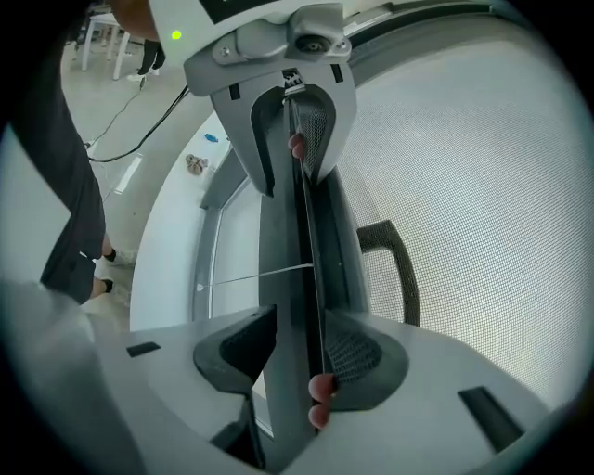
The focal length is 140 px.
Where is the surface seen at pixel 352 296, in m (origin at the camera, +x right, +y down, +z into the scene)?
(0.041, 0.047, 0.103)

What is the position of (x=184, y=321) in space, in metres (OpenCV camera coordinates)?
(-0.552, 0.402, 0.496)

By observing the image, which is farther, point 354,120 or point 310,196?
point 310,196

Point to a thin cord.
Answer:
[259, 273]

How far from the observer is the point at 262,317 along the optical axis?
0.288ft

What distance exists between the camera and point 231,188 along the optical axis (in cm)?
59.9

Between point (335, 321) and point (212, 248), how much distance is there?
0.732m

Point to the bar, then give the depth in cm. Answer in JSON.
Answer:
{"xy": [288, 260], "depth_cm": 13.6}

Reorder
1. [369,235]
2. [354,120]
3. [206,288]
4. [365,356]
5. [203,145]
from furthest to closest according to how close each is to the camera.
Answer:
[203,145], [206,288], [369,235], [354,120], [365,356]

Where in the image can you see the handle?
(404, 269)

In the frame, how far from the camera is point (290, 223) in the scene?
5.65 inches

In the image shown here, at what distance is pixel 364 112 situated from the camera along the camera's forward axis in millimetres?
217

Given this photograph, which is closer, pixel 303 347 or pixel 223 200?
pixel 303 347

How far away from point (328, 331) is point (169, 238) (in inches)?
32.53

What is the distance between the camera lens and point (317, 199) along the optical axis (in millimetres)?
138

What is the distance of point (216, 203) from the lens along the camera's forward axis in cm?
67.2

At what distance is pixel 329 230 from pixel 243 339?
0.104 metres

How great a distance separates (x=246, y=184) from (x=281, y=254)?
56.0 cm

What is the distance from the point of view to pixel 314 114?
0.100 meters

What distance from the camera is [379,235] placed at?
135mm
